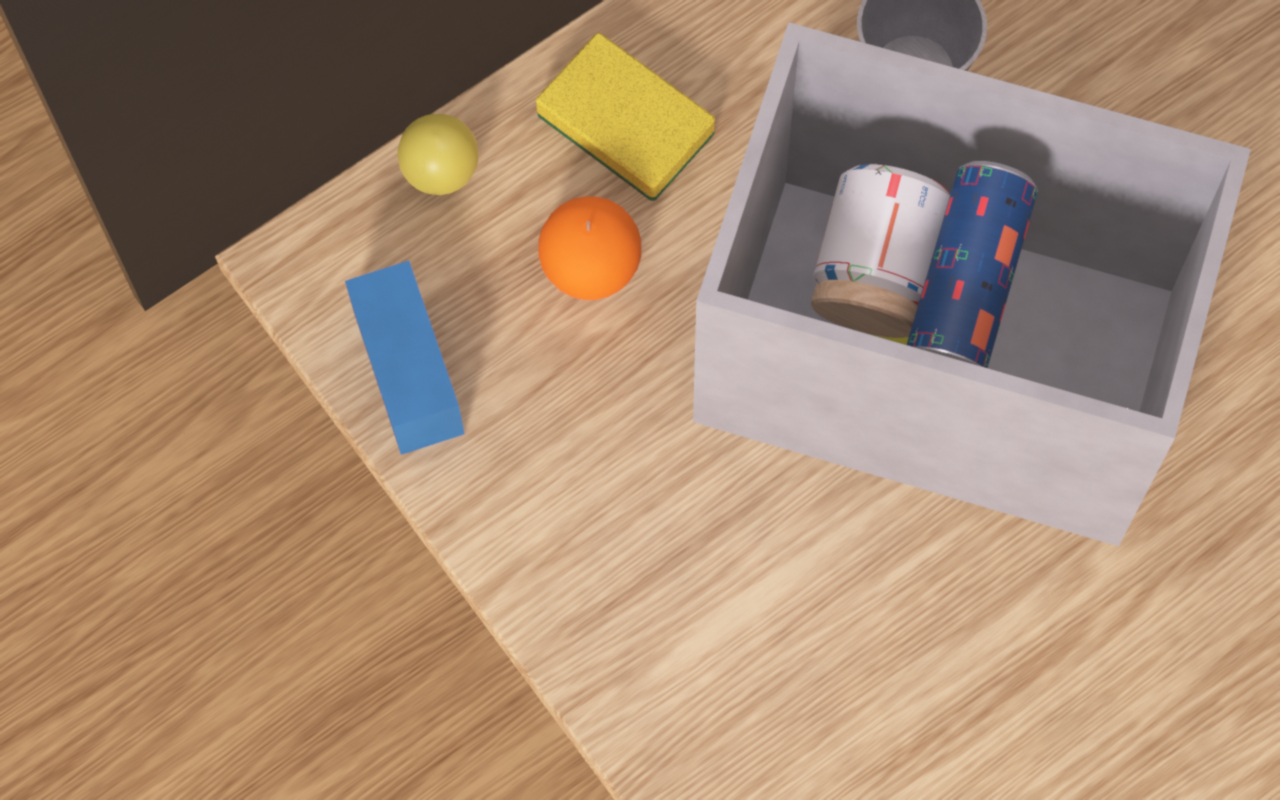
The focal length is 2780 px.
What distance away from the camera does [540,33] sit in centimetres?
273.0

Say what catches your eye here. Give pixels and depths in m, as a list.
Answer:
- can (974,262): 1.736 m
- block (405,357): 1.861 m

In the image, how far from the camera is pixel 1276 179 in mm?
1963

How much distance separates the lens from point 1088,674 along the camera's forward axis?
1841 mm

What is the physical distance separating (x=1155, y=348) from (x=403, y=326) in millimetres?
518

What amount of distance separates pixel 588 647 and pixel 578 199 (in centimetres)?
30.7

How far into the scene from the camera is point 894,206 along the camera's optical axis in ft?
5.783

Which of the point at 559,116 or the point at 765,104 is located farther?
the point at 559,116

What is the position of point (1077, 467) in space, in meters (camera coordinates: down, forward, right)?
(0.043, 1.759, 0.277)

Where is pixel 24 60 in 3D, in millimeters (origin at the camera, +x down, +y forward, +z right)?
(-268, 2193, -486)

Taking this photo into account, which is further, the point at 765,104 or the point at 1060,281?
the point at 1060,281

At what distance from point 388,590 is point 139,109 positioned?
20.25 inches

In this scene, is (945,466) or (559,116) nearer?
(945,466)

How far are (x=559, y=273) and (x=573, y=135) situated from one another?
124mm

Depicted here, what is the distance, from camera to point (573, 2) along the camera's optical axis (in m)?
2.721

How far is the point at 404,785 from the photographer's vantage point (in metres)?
2.510

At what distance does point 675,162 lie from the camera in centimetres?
194.4

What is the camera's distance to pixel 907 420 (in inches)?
69.87
